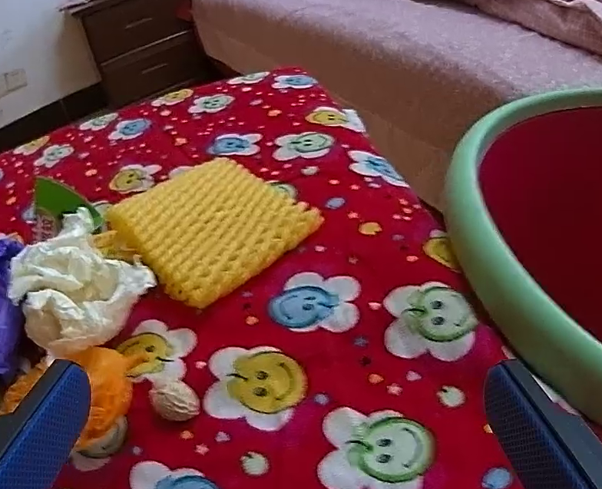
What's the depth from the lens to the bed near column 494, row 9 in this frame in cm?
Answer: 77.9 cm
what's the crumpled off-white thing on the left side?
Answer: it looks like a scrunched-up piece of thin paper or plastic.
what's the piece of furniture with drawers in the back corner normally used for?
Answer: storing small things
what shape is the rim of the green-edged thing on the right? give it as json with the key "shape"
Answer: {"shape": "round"}
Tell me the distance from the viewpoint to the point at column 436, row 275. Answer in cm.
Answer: 19.4 cm
